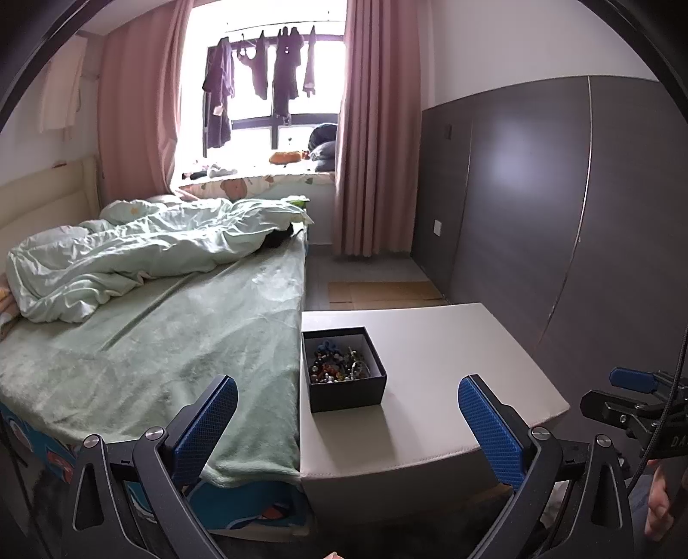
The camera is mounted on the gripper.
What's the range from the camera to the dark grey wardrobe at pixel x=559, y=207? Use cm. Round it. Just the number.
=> 61
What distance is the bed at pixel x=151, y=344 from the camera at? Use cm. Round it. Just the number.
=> 42
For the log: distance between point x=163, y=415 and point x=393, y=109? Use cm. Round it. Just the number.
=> 195
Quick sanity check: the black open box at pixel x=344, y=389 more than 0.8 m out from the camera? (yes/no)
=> no
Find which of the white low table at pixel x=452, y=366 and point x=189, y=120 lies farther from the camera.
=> point x=189, y=120
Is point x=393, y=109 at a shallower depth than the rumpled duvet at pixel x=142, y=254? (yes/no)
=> no
